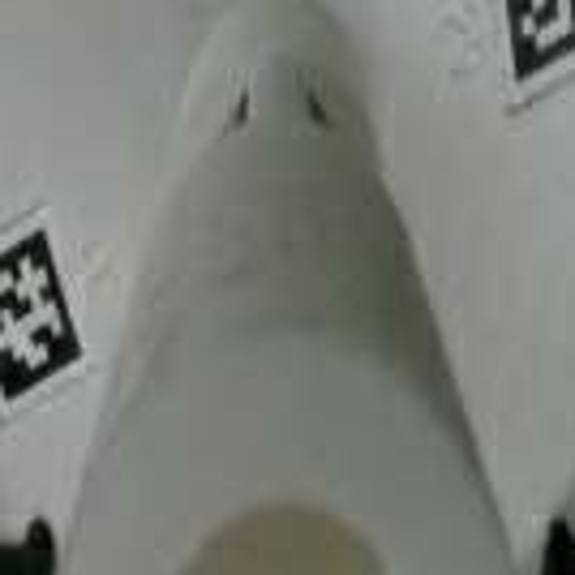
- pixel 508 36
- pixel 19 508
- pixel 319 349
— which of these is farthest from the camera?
pixel 19 508

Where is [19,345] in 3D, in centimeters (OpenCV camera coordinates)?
(-6.4, 0.8, 16.1)

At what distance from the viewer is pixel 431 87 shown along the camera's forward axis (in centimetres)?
14.8

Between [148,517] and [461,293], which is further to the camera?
[461,293]

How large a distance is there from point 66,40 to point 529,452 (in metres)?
0.123

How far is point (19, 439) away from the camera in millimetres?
166

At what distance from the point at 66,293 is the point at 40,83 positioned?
0.094 feet

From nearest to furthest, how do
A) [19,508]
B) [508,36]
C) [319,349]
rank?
[319,349] < [508,36] < [19,508]

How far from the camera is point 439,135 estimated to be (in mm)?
151

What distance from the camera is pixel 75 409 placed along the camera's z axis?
16.5cm

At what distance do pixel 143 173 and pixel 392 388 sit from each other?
4.08 inches

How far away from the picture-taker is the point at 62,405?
165mm

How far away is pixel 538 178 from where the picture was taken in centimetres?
15.4

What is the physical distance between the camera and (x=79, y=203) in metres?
0.153

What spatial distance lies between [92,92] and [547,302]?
4.24 inches

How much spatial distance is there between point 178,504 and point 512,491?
132 mm

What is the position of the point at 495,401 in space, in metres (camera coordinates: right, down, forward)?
(0.050, 0.015, 0.167)

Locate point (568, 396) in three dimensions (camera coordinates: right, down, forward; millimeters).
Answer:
(68, 15, 167)

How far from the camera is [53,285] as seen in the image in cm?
15.7

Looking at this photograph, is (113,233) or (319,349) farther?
(113,233)

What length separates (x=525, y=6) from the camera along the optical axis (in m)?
0.145

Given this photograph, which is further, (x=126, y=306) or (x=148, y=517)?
(x=126, y=306)

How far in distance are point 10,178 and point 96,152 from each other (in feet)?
0.065
